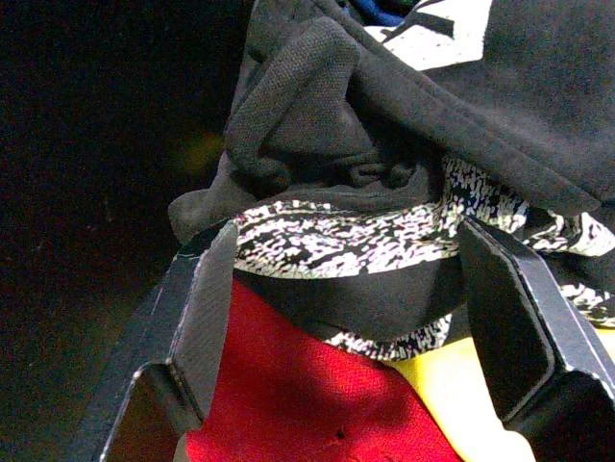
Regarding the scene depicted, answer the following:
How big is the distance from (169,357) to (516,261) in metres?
0.07

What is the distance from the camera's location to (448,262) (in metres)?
0.12

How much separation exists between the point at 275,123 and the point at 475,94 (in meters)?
0.06

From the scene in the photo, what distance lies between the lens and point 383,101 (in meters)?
0.11

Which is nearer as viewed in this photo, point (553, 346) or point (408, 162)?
point (553, 346)

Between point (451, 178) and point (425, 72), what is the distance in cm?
3.5

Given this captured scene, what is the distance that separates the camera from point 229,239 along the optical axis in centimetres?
10.1

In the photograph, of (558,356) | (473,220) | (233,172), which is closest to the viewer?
(558,356)

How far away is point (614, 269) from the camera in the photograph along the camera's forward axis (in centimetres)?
12.1

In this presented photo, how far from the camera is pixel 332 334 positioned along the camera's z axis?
0.448 feet

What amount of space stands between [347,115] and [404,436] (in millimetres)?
121

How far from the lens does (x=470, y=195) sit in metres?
0.12

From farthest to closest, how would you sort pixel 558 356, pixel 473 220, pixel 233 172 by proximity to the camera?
pixel 233 172, pixel 473 220, pixel 558 356

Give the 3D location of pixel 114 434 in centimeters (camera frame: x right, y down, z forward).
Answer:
(-2.8, 3.0, 5.7)

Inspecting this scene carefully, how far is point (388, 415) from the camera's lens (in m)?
0.15

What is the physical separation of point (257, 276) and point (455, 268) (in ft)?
0.22

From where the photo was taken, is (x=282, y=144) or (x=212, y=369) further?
(x=282, y=144)

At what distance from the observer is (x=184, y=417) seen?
0.242 feet

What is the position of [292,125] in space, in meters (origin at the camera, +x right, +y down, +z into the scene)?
(-0.004, -0.031, 0.116)

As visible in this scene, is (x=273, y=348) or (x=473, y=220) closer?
(x=473, y=220)

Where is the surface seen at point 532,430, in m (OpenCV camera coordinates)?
(0.042, 0.037, 0.072)

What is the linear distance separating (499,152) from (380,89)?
37mm

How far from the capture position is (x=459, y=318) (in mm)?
131
